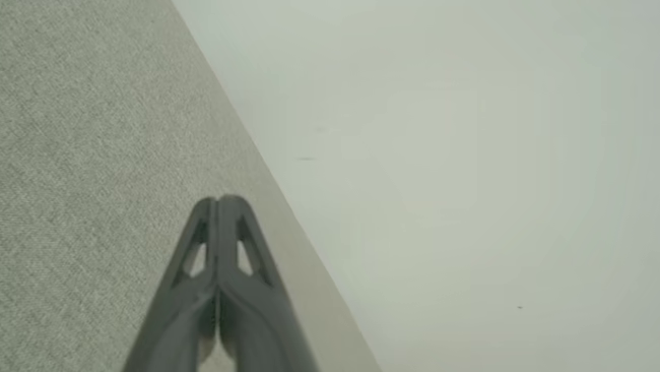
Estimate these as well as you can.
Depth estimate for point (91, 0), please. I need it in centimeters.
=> Around 27.8 centimeters.
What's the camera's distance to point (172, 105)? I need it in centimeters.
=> Its depth is about 33.2 centimeters.
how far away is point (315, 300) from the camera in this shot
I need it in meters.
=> Looks like 0.489 meters.
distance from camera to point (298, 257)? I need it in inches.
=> It's 19.1 inches away.
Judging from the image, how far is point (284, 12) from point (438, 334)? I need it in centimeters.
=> Straight line: 63.0 centimeters.
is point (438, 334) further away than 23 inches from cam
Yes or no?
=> yes
